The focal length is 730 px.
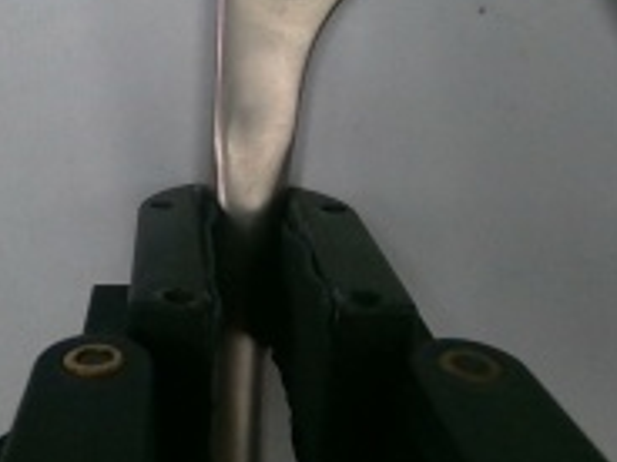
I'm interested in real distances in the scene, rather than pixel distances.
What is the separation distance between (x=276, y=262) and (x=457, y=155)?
3.4cm

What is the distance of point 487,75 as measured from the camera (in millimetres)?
106

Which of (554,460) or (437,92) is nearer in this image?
(554,460)

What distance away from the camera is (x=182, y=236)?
78 mm

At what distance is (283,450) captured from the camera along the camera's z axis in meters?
0.096

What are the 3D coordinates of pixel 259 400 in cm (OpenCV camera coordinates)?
(-0.6, 2.1, 9.4)

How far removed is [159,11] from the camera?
9.5 cm

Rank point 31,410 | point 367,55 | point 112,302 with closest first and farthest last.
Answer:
point 31,410 < point 112,302 < point 367,55

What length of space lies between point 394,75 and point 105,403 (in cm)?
6.3

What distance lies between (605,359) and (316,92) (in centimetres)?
6.0

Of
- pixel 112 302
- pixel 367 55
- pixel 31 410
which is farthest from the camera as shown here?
pixel 367 55

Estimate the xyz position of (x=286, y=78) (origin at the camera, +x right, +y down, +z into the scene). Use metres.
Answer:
(-0.003, -0.020, 0.094)

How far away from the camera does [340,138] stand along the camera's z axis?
103 millimetres

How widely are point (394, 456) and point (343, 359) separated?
0.038 feet

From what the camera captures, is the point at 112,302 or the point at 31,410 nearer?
the point at 31,410

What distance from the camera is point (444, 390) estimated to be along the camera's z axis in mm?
69

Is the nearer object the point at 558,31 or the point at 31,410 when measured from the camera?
the point at 31,410

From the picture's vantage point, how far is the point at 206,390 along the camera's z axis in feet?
0.237

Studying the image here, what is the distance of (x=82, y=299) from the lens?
0.103 meters

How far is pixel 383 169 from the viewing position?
0.350ft

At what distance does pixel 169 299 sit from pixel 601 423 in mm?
81

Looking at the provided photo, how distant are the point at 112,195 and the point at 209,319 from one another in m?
0.038

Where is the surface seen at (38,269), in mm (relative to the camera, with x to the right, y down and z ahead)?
(-39, 6, 101)
